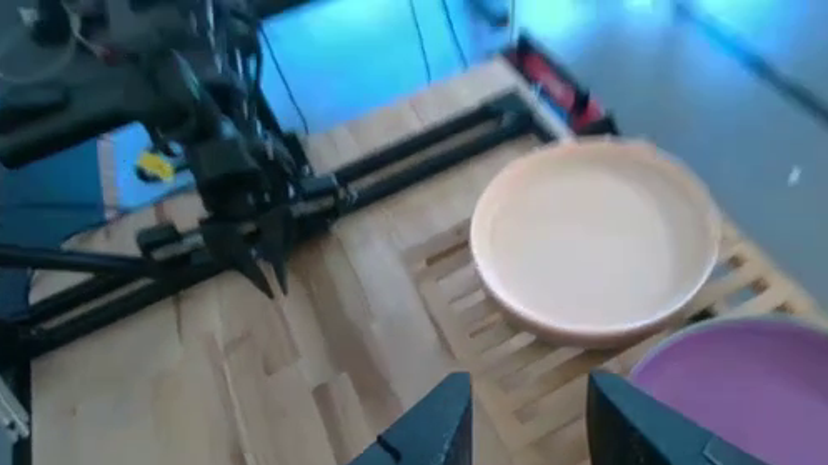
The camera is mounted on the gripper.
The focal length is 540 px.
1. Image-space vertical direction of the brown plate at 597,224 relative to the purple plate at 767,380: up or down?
up
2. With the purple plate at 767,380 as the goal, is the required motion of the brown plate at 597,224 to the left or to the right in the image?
right
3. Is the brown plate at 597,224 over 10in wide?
no
